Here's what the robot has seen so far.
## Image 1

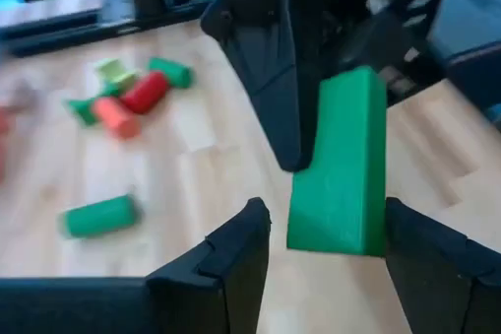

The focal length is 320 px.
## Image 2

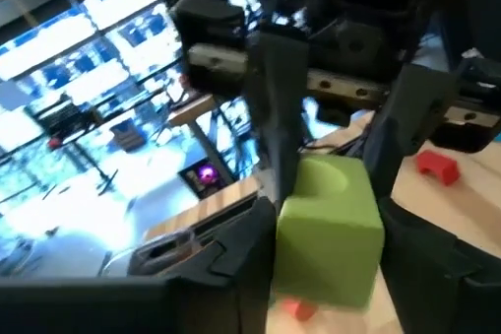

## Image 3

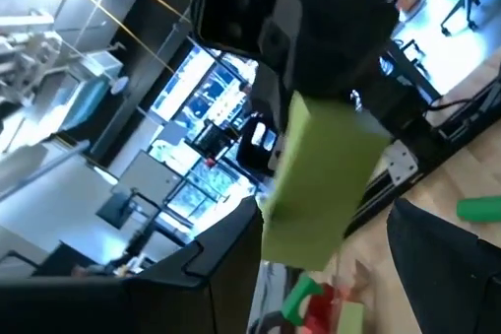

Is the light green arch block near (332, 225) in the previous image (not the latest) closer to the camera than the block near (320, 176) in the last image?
Yes.

